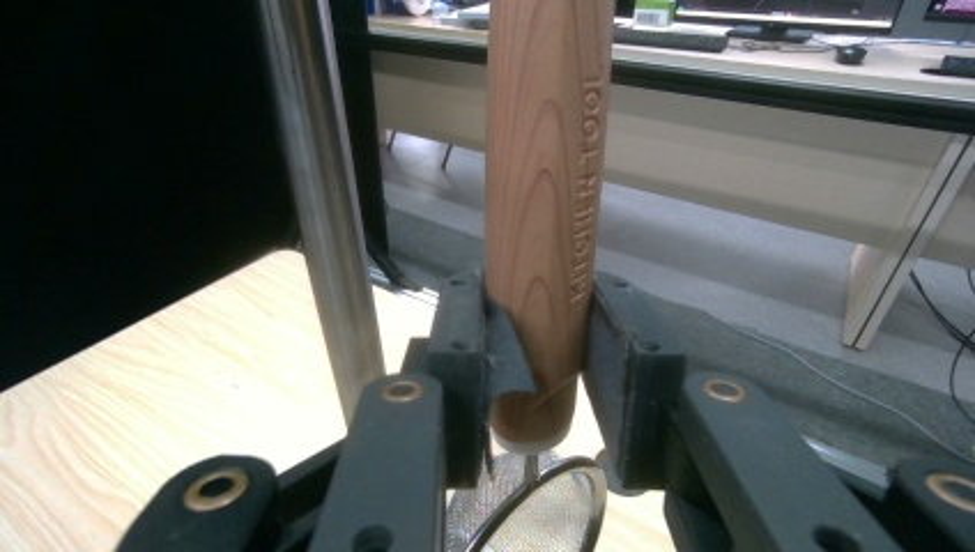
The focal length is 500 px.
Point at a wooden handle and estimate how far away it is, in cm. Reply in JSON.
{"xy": [550, 42], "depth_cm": 7.6}
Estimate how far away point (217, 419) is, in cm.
46.0
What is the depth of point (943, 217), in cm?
119.4
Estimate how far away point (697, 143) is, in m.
1.415
